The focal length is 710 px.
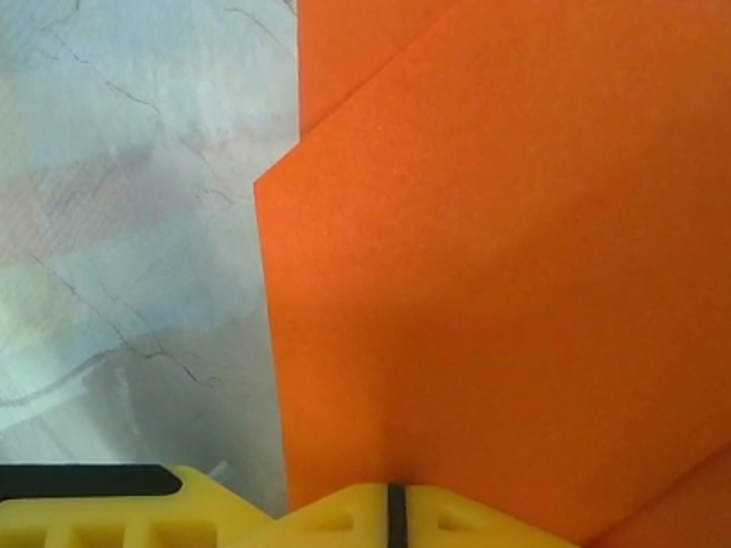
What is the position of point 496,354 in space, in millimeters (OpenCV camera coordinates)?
(14, 8, 73)

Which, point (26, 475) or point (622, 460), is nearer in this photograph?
point (622, 460)

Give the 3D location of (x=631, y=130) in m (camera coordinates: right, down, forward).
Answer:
(0.021, -0.012, 0.055)

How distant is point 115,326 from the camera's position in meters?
0.153

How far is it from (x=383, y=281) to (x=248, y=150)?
29 millimetres

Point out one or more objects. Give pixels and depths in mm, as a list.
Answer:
- paper (629, 184): 57 mm

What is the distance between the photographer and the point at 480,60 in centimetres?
6.3

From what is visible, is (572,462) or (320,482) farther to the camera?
(320,482)

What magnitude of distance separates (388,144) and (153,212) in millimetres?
62

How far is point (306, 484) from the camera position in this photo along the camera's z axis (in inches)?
4.23

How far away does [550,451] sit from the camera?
7.2cm

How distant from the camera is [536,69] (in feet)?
0.195

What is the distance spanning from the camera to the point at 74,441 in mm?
207

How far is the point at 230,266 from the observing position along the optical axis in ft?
0.359

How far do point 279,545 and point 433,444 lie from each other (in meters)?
0.022

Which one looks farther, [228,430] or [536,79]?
[228,430]

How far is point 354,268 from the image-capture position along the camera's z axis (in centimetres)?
8.5

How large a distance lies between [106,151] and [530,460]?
0.307 ft
